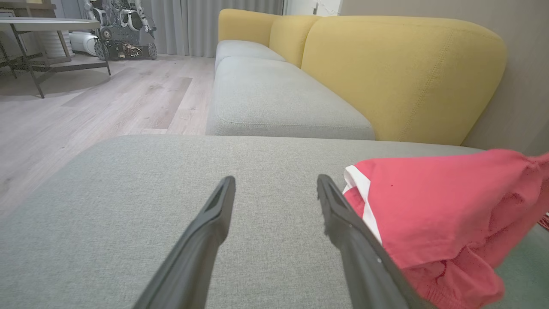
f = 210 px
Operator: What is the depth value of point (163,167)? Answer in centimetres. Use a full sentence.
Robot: Point (163,167) is at a depth of 32.8 cm.
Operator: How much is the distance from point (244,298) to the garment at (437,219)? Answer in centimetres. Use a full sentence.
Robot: The 3D distance between point (244,298) and the garment at (437,219) comes to 19.0 cm.
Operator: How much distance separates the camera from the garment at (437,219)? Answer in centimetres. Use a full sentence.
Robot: Looking through the camera, the garment at (437,219) is about 18.6 cm away.
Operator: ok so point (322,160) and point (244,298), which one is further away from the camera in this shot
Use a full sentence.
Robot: Of the two, point (322,160) and point (244,298), the farther is point (322,160).
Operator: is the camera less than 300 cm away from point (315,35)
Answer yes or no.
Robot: yes
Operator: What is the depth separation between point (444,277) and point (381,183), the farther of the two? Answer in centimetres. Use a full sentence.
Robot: Subtracting the depth of point (444,277) from that of point (381,183) gives 5.3 cm.
